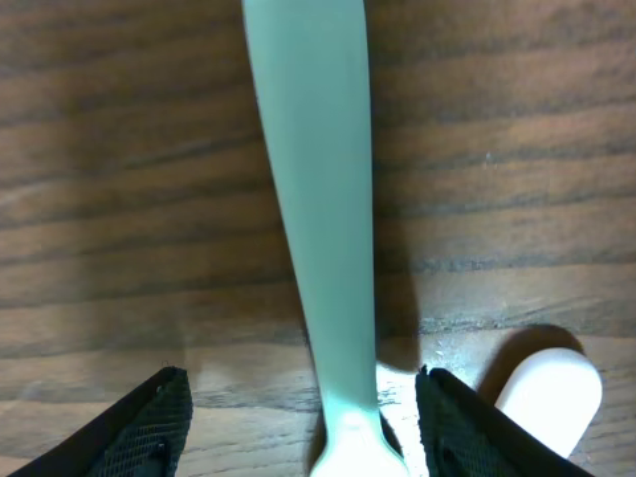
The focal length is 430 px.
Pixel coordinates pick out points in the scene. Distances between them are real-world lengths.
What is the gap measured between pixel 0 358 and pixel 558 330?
0.134 meters

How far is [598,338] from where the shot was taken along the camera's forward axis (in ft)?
0.342

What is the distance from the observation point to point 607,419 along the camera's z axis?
11.0 cm

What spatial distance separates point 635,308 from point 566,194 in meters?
0.033

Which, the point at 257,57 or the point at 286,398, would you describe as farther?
the point at 286,398

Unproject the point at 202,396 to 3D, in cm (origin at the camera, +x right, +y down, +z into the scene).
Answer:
(-2.9, 3.9, 10.5)

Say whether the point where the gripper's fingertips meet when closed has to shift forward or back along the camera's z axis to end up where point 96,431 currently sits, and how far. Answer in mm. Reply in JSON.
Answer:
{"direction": "back", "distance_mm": 33}

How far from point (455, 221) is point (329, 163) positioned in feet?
0.105

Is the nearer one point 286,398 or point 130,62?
point 130,62

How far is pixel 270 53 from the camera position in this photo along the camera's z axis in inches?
3.17

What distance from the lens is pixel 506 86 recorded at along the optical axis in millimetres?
89

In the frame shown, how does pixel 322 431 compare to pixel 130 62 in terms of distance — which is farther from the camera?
pixel 322 431

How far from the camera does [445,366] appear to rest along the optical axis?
0.105m

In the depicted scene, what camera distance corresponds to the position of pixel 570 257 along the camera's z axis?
9.9 centimetres

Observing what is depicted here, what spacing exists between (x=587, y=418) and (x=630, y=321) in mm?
25

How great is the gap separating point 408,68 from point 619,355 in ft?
0.277

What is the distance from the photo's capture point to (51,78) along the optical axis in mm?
85

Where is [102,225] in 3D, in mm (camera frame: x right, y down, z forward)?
(-48, -3, 93)

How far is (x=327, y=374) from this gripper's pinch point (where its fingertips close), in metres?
0.009

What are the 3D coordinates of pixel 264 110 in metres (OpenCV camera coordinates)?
(-0.011, -0.025, 0.085)

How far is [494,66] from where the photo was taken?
3.48 inches

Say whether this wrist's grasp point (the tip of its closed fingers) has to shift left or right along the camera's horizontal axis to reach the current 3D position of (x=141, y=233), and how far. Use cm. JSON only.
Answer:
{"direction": "left", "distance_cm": 3.4}

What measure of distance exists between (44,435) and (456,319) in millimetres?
107

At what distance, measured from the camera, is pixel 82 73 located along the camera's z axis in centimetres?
8.5

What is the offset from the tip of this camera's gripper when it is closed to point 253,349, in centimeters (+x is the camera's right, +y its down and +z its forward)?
(-1.0, -0.7, 0.7)
